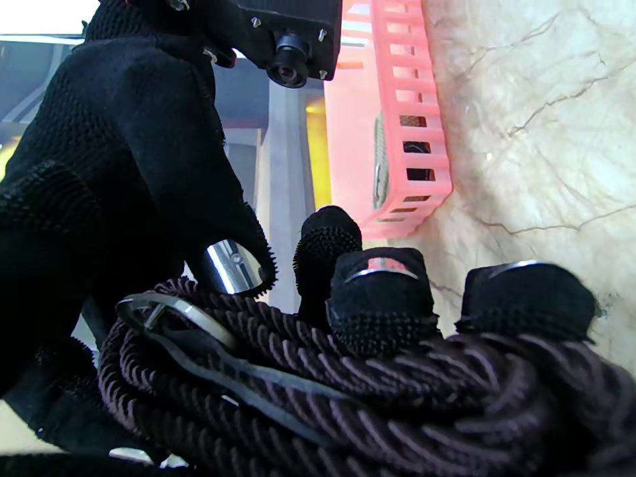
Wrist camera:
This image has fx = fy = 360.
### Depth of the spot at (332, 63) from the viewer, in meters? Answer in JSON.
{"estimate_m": 0.166}

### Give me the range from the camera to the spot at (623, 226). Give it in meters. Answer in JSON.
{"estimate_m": 0.146}

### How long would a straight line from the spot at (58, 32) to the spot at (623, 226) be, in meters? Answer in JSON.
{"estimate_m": 1.213}

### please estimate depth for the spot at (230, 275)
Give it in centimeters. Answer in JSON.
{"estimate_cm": 9.6}

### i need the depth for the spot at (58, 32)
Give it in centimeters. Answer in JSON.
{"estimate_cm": 92.8}

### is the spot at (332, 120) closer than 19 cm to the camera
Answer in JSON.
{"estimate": false}

